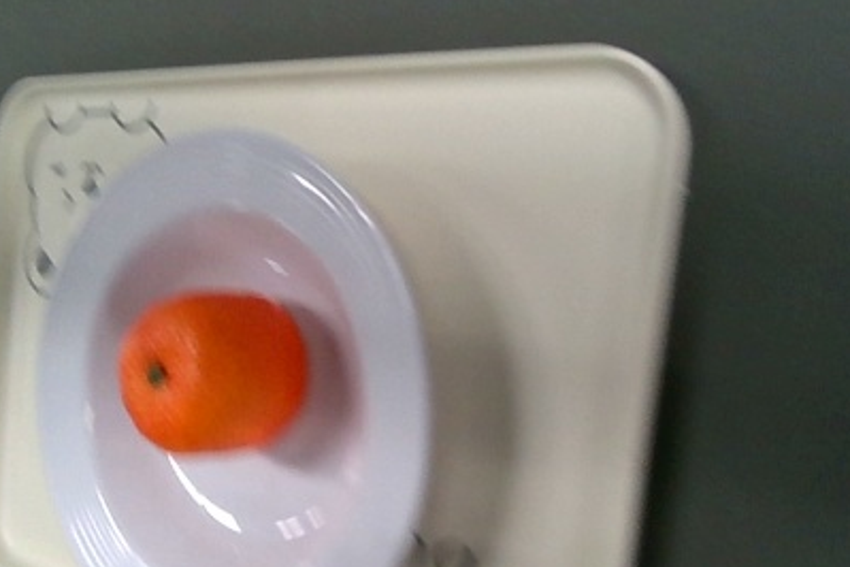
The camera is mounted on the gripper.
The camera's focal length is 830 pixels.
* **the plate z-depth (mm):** 365
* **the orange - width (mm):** 73
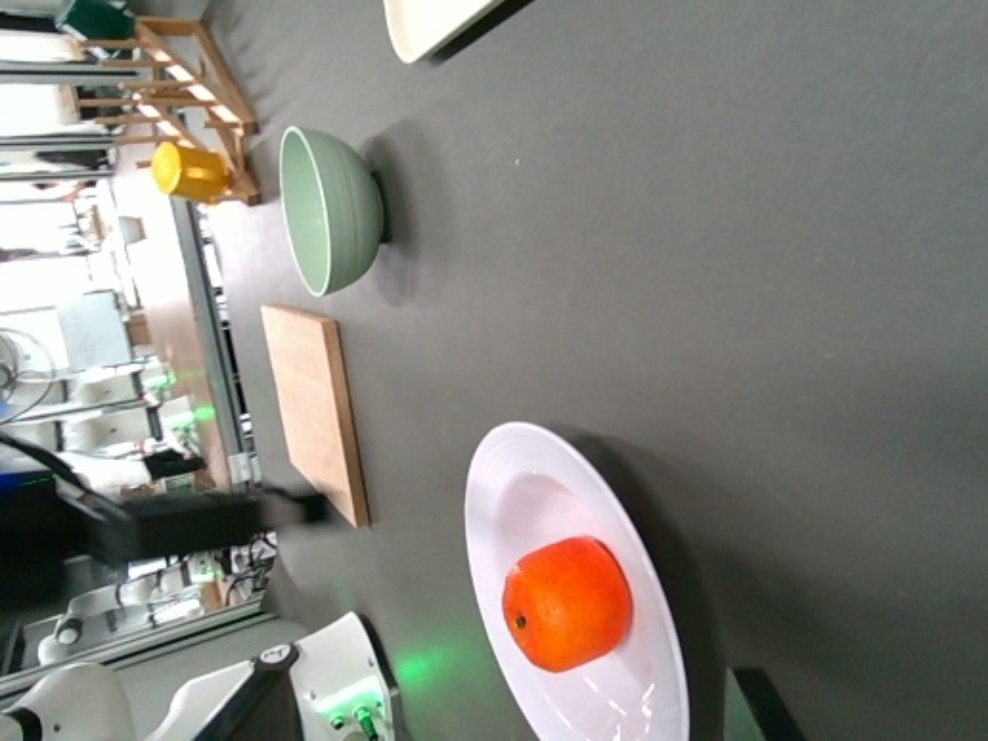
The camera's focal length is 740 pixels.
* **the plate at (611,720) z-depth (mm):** 419
